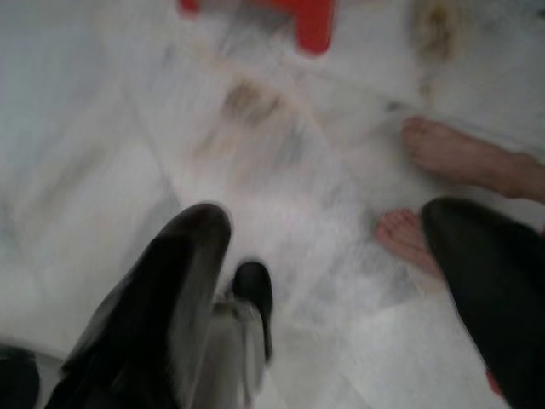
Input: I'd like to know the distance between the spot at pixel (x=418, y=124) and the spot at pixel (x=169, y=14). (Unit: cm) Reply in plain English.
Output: In the real scene, the spot at pixel (x=418, y=124) and the spot at pixel (x=169, y=14) are separated by 55.5 cm, point to point.
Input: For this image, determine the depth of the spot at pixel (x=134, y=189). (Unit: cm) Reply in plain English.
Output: From the lens, the spot at pixel (x=134, y=189) is about 68.3 cm away.
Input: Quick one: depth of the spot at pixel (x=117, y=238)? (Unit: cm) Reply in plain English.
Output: The distance from the camera to the spot at pixel (x=117, y=238) is 67.3 cm.
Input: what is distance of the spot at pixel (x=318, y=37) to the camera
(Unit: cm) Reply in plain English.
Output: Seen from the camera, the spot at pixel (x=318, y=37) lies at a depth of 64.9 cm.
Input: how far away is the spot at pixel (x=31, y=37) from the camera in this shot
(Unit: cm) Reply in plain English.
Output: The depth at the spot at pixel (x=31, y=37) is 78.6 cm.
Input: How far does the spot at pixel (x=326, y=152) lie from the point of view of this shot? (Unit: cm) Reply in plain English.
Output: The estimated depth of the spot at pixel (x=326, y=152) from the camera is 67.2 cm.
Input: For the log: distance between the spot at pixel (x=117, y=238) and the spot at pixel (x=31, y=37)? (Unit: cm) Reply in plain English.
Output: The vector from the spot at pixel (x=117, y=238) to the spot at pixel (x=31, y=37) has a length of 52.5 cm.
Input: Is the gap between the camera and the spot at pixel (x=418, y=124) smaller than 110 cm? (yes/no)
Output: Yes
